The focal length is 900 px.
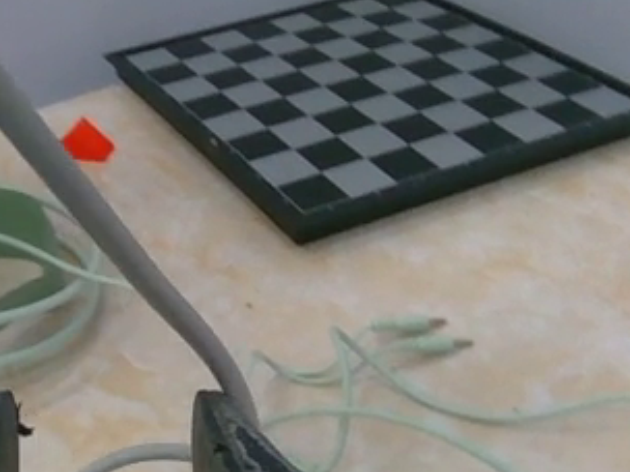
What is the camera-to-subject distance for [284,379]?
48.3cm

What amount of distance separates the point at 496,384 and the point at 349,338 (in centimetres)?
8.0

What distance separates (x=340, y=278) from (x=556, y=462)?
16.8cm

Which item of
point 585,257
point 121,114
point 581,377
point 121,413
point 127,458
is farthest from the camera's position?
point 121,114

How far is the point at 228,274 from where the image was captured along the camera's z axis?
556 mm

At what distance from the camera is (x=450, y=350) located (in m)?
0.510

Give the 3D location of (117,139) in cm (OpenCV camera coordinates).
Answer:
(-15.5, -7.6, 69.2)

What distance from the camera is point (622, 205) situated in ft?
2.096

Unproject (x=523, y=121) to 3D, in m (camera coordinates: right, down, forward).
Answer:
(0.144, -0.081, 0.688)

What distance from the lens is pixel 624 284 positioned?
0.568 m

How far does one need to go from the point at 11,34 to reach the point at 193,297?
1.127ft

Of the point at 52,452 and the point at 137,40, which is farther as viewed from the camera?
the point at 137,40

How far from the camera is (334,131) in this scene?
0.666 m

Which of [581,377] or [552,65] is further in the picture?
[552,65]

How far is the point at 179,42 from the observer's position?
2.607 feet

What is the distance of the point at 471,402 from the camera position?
479 mm

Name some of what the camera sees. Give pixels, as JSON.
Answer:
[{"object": "cable", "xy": [119, 234]}]

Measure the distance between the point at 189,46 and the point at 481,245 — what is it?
1.099 feet
